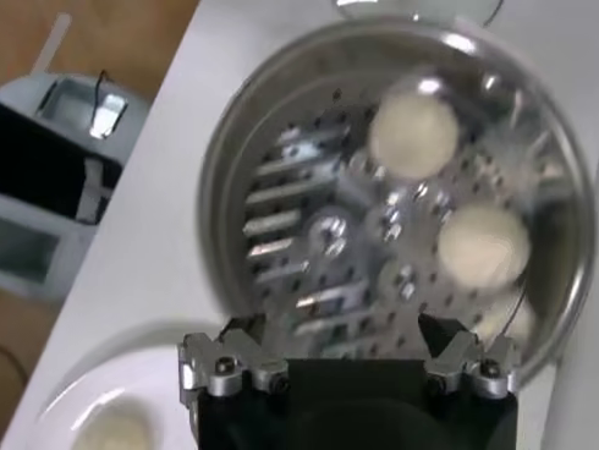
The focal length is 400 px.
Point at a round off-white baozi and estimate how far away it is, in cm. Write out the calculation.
Position in the image: (413, 130)
Opposite edges: (375, 116), (452, 155)
Apparent size = √((452 − 375)² + (155 − 116)²) = 86 px
Physical size ≈ 7.5 cm
Distance from the camera = focal length × physical size ÷ apparent size = 400 × 7.5 ÷ 86 = 34.9 cm
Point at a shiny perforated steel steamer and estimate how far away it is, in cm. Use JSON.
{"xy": [318, 229], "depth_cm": 35.4}
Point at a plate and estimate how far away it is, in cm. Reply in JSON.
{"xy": [137, 378], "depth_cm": 43.8}
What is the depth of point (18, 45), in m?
1.287
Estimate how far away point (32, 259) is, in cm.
96.3
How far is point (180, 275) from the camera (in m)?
0.479
